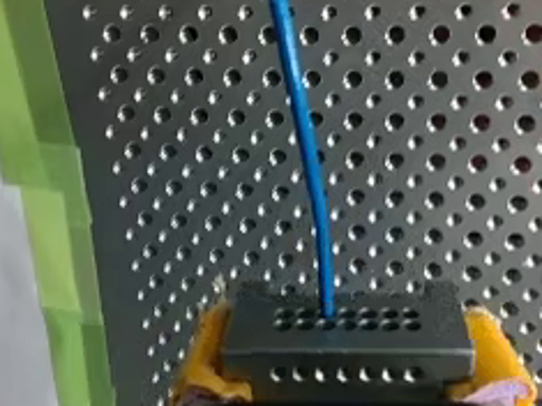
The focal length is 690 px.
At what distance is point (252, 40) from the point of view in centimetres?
33.5

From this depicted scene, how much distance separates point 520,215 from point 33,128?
0.260 m

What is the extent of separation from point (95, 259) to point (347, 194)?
0.159 m

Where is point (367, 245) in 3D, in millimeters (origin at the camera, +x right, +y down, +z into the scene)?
(51, 22, 362)

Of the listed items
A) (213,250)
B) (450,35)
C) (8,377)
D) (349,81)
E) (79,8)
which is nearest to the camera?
(450,35)

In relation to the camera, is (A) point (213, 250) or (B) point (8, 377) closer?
(A) point (213, 250)

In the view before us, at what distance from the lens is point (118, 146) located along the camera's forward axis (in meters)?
0.381

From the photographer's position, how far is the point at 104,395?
1.517ft

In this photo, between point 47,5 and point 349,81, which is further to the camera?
point 47,5

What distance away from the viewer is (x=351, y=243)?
0.364 metres

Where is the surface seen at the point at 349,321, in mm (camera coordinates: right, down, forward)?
(13, 20, 117)

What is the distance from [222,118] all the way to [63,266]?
0.477 feet

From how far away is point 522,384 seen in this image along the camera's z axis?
10.9 centimetres

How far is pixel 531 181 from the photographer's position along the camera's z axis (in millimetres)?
322

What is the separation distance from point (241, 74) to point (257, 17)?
31 millimetres

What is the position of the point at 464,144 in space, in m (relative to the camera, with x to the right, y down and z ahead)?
(0.093, -0.028, 0.328)

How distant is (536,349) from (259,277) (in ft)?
0.511

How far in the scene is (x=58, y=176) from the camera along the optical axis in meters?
0.400

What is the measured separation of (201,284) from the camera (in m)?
0.403

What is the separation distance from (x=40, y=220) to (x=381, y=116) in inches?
8.29

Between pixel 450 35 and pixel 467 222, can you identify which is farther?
pixel 467 222

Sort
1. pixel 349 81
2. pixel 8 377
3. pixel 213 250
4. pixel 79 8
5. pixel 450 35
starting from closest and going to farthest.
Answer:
pixel 450 35 < pixel 349 81 < pixel 79 8 < pixel 213 250 < pixel 8 377

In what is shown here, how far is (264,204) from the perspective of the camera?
37.0cm
